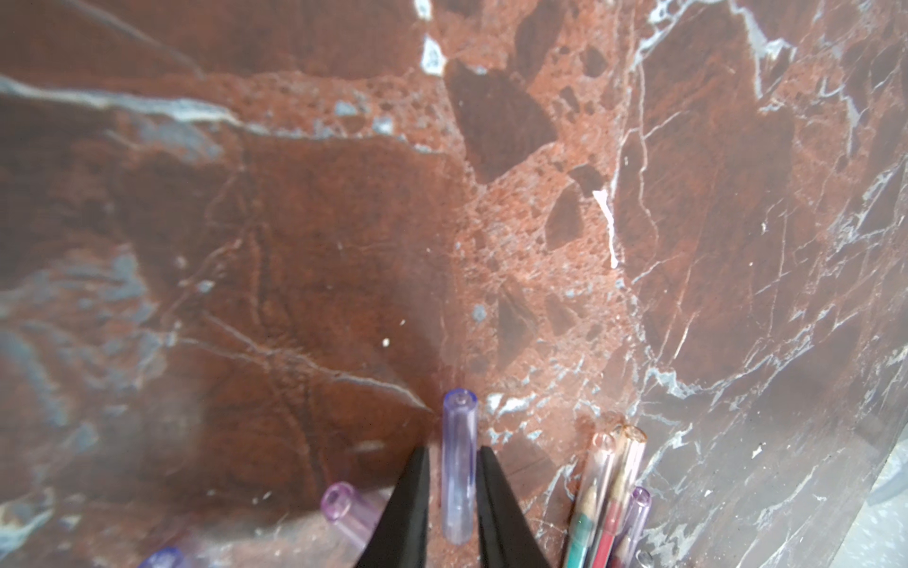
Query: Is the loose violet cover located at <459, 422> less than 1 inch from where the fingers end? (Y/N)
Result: Y
